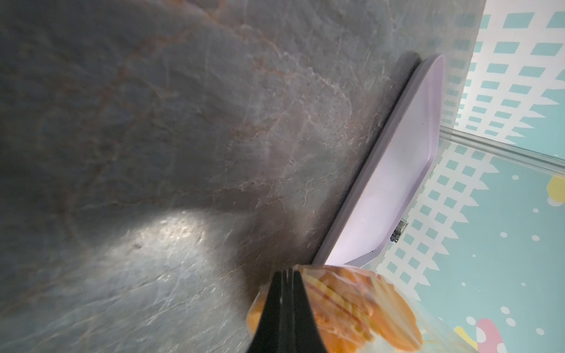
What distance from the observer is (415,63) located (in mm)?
187

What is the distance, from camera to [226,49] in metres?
0.067

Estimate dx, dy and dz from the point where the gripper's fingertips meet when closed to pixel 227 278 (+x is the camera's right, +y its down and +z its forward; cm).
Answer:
(-3.5, 1.1, 2.5)

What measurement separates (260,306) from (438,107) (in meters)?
0.327

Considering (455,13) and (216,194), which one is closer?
(216,194)

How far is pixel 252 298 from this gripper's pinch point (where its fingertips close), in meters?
0.076

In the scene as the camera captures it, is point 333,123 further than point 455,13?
No

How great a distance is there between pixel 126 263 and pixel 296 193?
94 millimetres

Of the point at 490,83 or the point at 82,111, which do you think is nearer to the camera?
the point at 82,111

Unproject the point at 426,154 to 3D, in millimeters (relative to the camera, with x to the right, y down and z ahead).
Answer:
(304, -34, 425)

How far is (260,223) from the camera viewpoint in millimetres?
121

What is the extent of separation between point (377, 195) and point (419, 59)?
164 mm

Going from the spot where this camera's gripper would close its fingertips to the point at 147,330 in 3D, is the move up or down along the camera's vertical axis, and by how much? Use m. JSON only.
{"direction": "down", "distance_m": 0.020}

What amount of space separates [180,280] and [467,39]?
43.4 centimetres

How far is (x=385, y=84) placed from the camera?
162 millimetres

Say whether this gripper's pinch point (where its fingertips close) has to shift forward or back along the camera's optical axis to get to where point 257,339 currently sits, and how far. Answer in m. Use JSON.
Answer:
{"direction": "back", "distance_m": 0.037}

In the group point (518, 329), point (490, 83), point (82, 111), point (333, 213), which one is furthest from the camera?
point (518, 329)

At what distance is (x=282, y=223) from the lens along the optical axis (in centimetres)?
13.9

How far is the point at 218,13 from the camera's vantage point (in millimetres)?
61

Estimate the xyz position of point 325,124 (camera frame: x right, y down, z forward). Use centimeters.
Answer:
(2.6, -2.8, 12.5)

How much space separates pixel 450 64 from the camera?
0.276m

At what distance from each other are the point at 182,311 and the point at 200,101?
103mm

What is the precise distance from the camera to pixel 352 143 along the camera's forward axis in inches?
6.47

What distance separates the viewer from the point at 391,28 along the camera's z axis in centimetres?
13.3

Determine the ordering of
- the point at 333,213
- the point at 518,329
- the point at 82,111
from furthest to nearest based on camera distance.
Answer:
the point at 518,329, the point at 333,213, the point at 82,111

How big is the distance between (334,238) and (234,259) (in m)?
0.118

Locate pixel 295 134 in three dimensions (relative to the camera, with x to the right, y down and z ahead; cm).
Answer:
(0.6, -1.9, 11.0)
